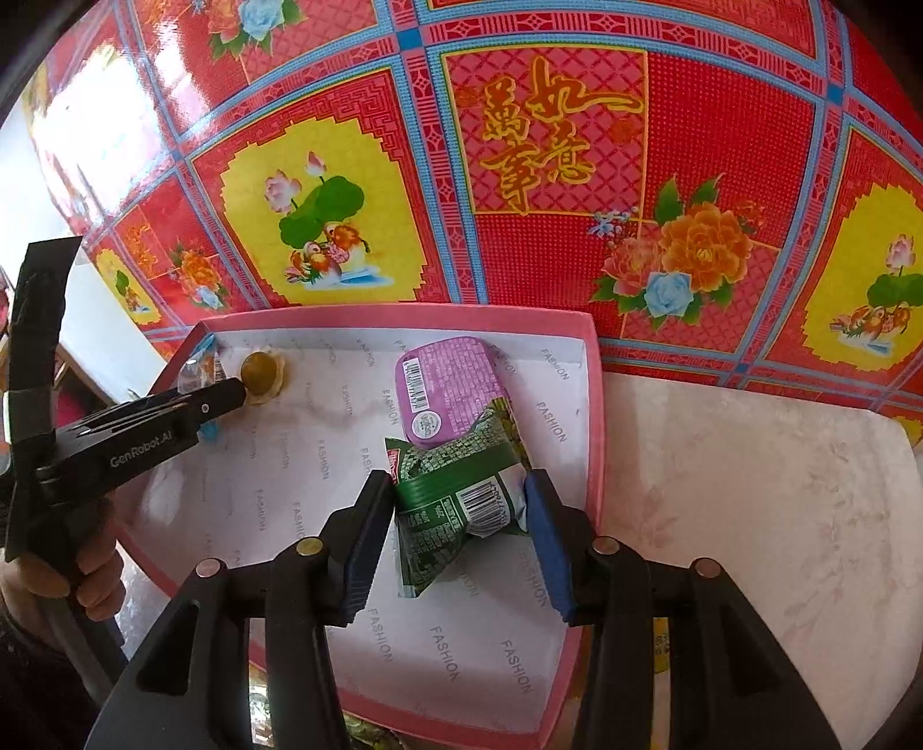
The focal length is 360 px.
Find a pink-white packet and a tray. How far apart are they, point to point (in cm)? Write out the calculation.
Pink-white packet: pixel (447, 381), depth ~ 15.6 cm
Tray: pixel (293, 459), depth ~ 16.5 cm
Offset across the image ~ 9.0 cm
Depth offset = 16.5 - 15.6 = 0.9 cm
Straight-line distance = sqrt(offset across the image**2 + depth offset**2) = sqrt(9.0**2 + 0.9**2) = 9.0 cm
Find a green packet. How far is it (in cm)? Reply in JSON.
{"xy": [460, 490], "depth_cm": 10.5}
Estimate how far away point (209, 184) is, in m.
0.132
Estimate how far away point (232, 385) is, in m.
0.176
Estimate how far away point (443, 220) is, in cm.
13.3
